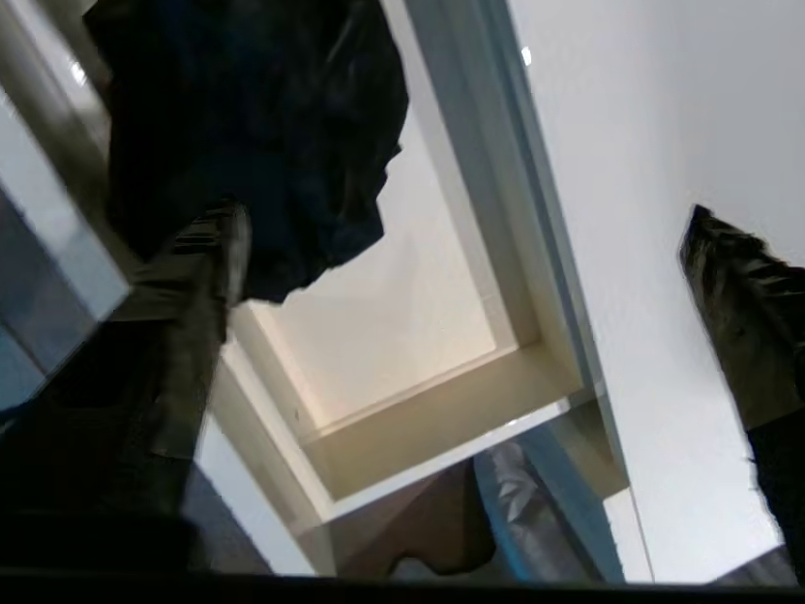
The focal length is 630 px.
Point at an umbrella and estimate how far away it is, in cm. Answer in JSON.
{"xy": [253, 91], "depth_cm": 25.9}
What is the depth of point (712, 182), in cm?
29.9
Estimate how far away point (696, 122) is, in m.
0.283
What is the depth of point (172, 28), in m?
0.237
